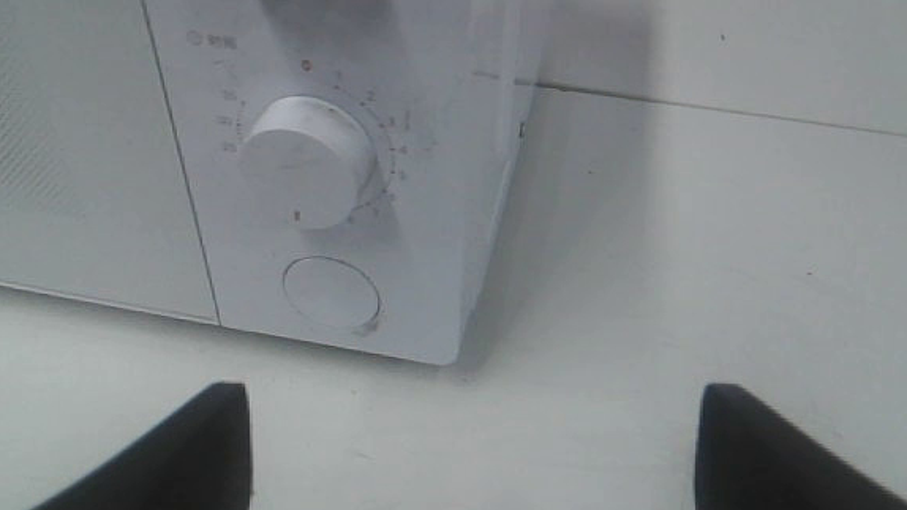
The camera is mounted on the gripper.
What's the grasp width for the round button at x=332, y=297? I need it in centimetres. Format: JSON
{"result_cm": 3.6}
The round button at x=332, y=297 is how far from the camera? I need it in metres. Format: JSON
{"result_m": 0.283}
